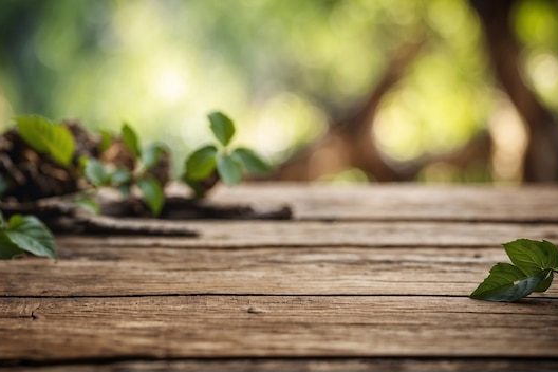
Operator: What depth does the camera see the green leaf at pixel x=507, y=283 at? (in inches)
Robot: 19.8 inches.
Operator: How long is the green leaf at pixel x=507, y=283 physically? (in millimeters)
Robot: 55 millimeters.
